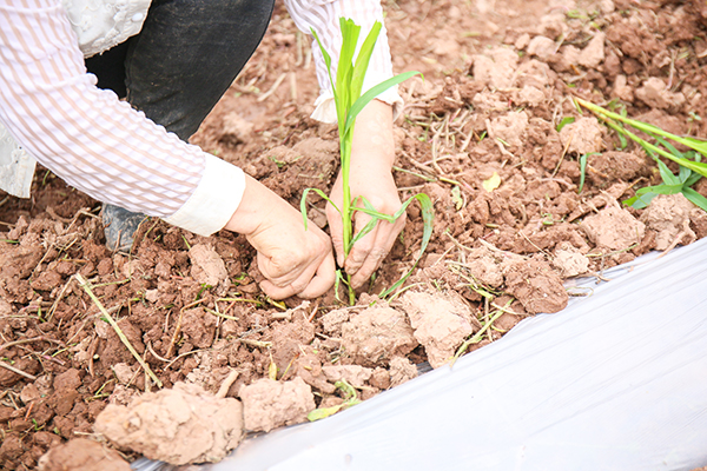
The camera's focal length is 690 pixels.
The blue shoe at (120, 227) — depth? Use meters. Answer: 0.913
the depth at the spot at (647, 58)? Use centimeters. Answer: 112.7
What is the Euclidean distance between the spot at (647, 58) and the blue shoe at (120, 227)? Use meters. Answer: 0.862
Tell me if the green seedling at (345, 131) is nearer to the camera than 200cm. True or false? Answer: true
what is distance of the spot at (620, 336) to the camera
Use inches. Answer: 29.7
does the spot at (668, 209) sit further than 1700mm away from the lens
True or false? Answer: false
